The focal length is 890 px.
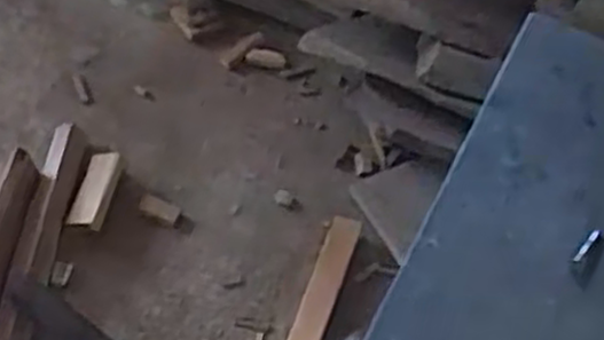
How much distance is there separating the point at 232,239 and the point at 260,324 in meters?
0.140

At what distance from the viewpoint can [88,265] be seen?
3.934 ft

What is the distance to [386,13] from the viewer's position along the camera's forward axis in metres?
1.330

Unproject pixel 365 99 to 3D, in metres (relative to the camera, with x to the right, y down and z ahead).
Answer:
(0.094, -0.107, 1.354)

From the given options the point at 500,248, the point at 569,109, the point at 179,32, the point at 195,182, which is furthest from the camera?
the point at 179,32

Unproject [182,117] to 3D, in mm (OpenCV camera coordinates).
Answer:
(-186, -82, 1383)

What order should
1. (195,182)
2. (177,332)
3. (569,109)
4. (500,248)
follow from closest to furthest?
1. (500,248)
2. (569,109)
3. (177,332)
4. (195,182)

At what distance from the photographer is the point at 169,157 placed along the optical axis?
1.335 meters

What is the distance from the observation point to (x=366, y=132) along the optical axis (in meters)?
1.331

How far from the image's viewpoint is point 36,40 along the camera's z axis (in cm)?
137.7

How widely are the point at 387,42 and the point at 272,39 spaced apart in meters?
0.188

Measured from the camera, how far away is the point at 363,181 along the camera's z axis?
131.5 centimetres

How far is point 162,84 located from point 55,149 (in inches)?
8.48

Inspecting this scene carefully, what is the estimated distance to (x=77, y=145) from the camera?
4.095 ft

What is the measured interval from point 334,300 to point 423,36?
0.405 meters

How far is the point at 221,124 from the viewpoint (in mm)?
1402

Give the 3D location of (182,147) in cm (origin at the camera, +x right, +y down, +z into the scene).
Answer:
(-18.6, -3.6, 138.3)

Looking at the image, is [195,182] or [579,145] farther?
[195,182]

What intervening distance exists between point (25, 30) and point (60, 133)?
22.6cm

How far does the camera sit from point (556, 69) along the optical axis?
0.511 m

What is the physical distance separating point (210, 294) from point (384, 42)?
17.89 inches

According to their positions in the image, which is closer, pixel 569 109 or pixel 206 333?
pixel 569 109

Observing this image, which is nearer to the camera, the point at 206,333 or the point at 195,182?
the point at 206,333
